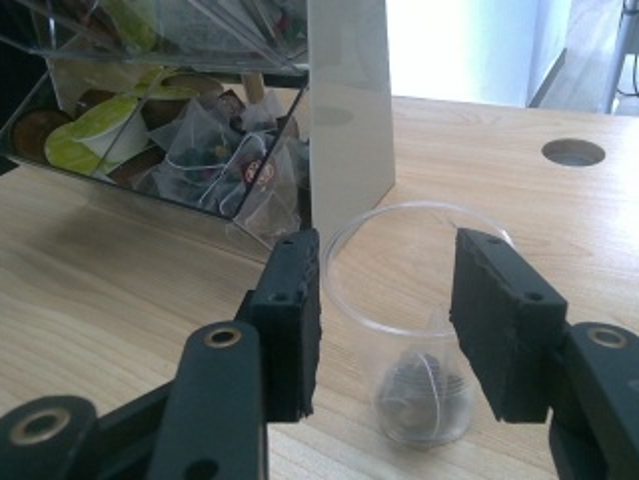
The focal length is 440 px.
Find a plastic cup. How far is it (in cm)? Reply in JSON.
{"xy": [376, 295], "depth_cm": 26.9}
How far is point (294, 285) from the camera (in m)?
0.080
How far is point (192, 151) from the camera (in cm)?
28.5
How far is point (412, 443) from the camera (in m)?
0.195
